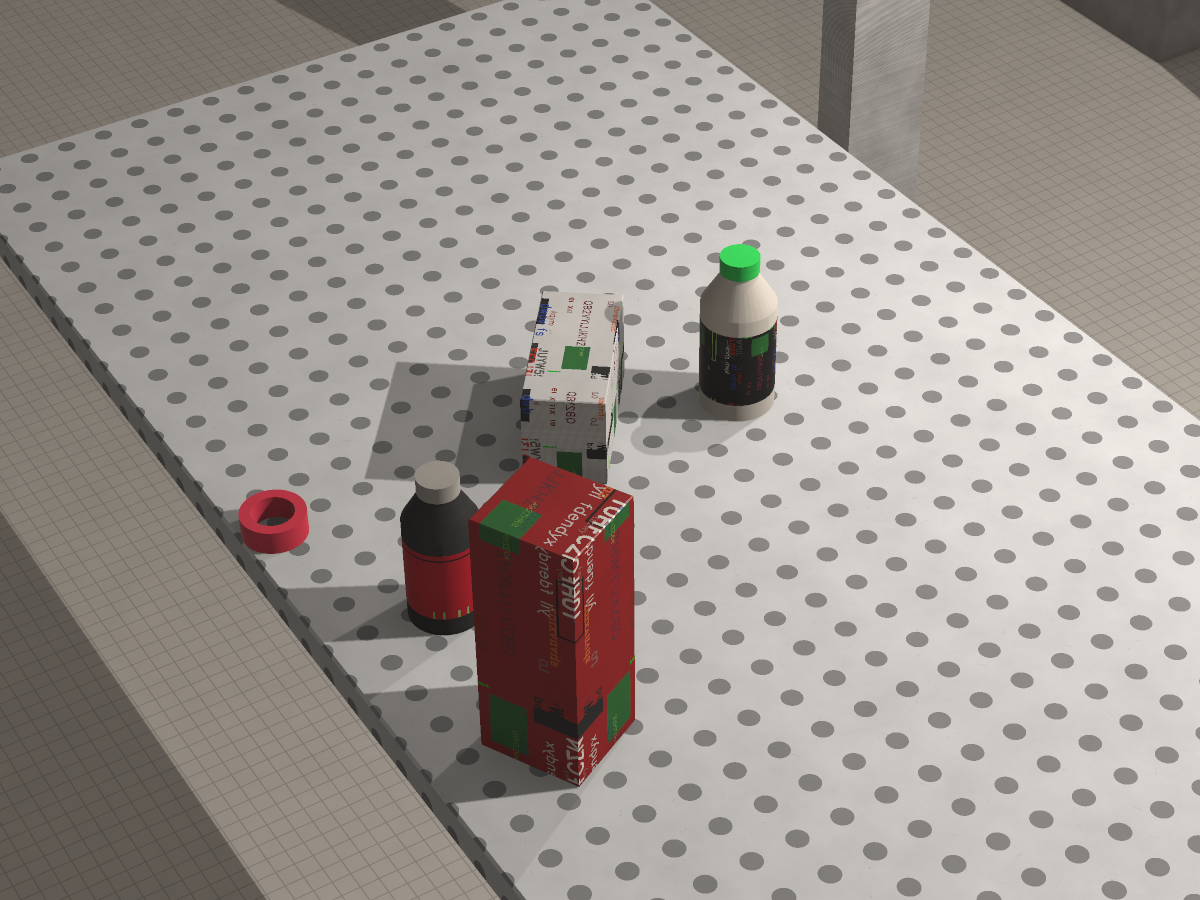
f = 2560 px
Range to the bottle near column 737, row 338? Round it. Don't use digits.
one hundred eighty-nine centimetres
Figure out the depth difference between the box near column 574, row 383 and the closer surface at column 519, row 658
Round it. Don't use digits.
twenty-five centimetres
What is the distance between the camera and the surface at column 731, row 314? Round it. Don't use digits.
one hundred eighty-eight centimetres
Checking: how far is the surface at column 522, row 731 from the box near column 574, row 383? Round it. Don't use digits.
thirty-one centimetres
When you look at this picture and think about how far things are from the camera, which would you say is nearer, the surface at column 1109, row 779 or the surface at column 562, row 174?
the surface at column 1109, row 779
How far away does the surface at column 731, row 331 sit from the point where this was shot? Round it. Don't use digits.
one hundred eighty-nine centimetres
